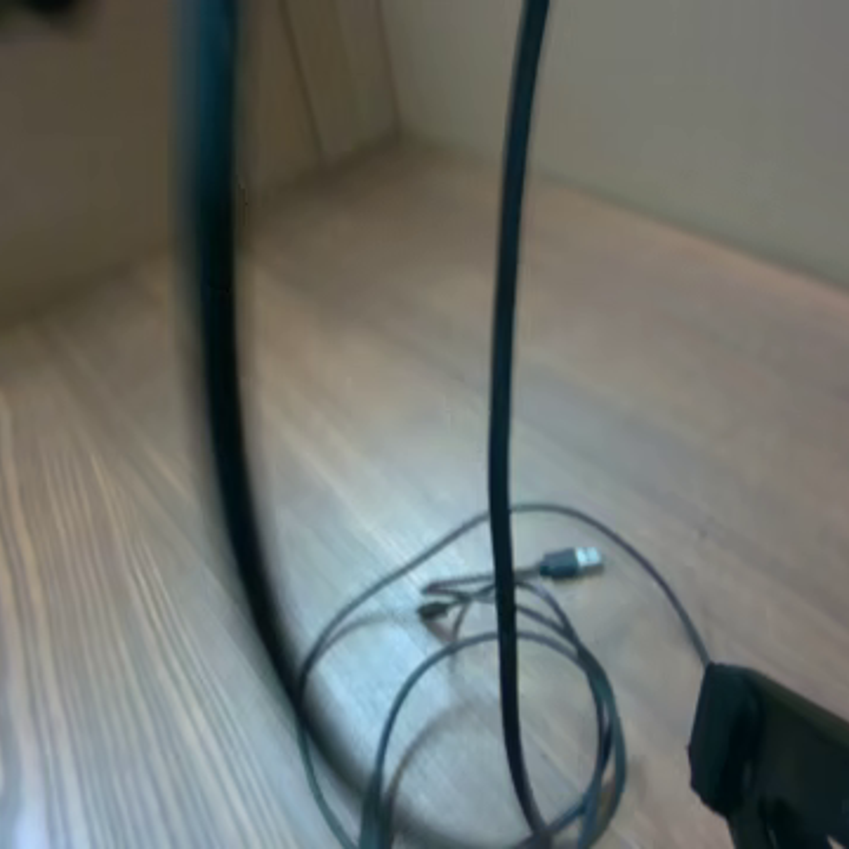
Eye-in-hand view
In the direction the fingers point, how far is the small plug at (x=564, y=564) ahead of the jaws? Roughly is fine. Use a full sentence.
The gripper's remaining advance to be level with the small plug at (x=564, y=564) is 29 centimetres.
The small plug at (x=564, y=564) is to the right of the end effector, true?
Yes.
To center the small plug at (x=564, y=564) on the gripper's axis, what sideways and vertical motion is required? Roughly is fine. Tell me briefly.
Go 12 centimetres to the right and 18 centimetres down.
